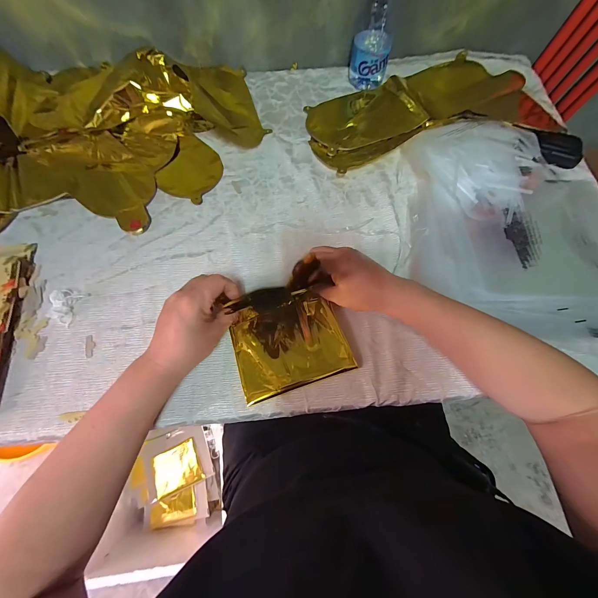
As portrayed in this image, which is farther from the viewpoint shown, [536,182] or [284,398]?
[536,182]

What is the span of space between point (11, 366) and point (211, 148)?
0.397m

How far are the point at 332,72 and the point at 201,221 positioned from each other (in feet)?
1.271

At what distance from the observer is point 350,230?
395 mm

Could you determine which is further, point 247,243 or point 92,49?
point 92,49

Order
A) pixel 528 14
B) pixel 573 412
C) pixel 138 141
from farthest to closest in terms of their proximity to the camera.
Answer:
pixel 528 14, pixel 138 141, pixel 573 412

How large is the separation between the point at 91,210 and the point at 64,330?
183 mm

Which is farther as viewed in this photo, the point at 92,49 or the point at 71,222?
the point at 92,49

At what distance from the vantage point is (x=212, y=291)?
0.277 meters

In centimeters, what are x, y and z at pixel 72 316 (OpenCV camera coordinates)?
(-28.2, 2.2, 32.9)

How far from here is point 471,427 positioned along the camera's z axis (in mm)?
987

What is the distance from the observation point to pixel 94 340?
31.9 cm

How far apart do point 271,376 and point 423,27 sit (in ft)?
2.124

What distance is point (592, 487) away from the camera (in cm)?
19.7

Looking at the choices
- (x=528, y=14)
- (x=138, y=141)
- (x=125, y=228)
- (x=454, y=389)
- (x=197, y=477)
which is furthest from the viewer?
(x=197, y=477)

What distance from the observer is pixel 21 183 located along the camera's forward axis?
0.389m

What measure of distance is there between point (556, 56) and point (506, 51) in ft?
0.336

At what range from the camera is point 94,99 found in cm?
41.6

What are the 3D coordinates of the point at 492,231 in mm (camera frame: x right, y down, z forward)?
(275, -96, 375)

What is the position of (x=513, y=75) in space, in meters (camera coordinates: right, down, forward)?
(0.397, -0.413, 0.488)

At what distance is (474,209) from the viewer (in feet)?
1.265

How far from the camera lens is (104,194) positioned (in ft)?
1.291

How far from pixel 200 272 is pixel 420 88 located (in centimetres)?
51.5
